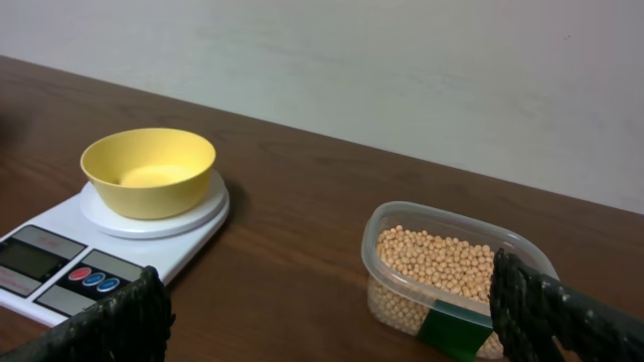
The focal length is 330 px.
quick one: wrist camera frame, up or down for the fingers to point at the green label -> down
Find the left/right offset of the green label relative to the tips of the gripper. -> 3.9 in right
Which way, and how far, should the hand shift sideways to be centered on the white scale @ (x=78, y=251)? -> 8.3 in left
How far are the tips of the gripper jaws from the pale yellow bowl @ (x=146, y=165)? -> 13.1 in
What forward advance puts the fingertips level with the green label? -> 3.9 in
